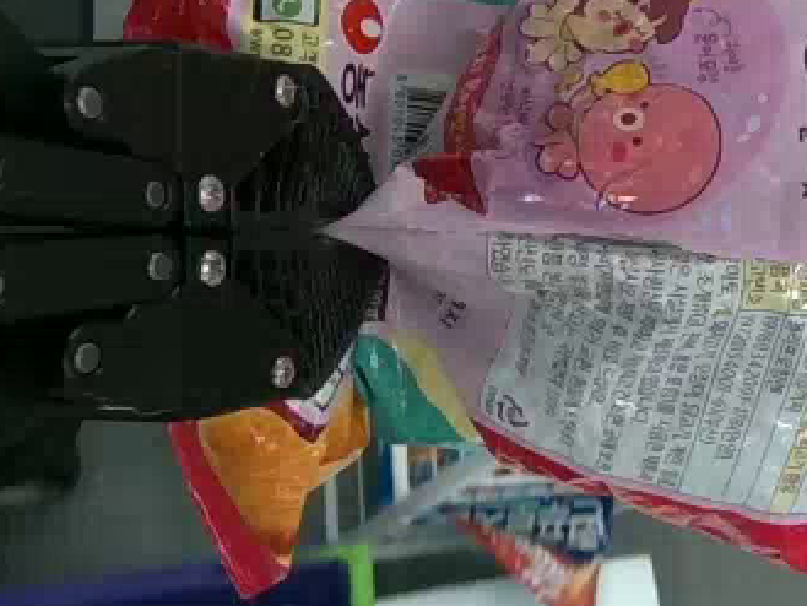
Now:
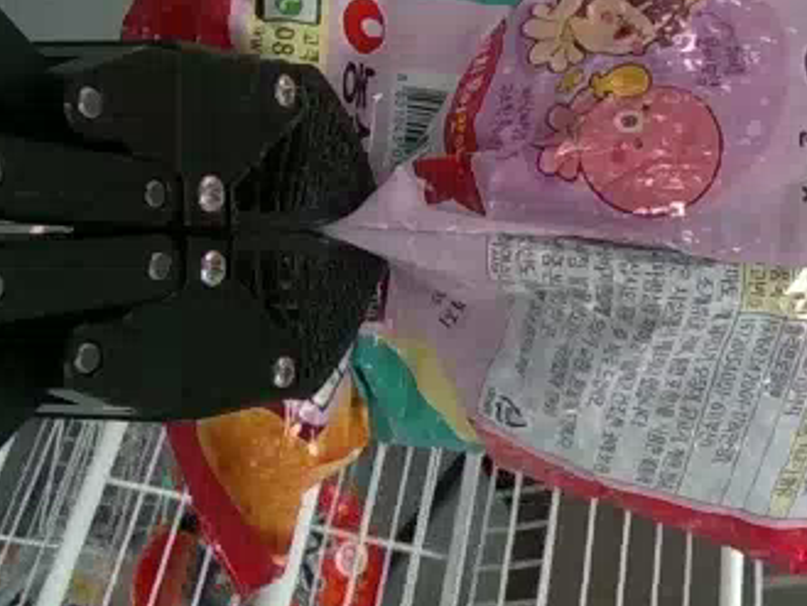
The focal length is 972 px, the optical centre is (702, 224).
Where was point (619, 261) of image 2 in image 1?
moved
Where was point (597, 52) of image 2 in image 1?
moved
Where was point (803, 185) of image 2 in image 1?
moved
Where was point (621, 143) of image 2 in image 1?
moved
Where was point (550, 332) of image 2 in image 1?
moved
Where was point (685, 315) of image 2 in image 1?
moved
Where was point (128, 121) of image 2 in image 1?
on the gripper
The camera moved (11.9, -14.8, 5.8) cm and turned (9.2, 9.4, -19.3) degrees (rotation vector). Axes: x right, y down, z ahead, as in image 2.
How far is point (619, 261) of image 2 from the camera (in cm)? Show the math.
Same point in image 1: it moved, so can't triangulate
Depth ≈ 16.1 cm
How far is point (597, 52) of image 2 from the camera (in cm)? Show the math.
Same point in image 1: it moved, so can't triangulate
Depth ≈ 17.8 cm
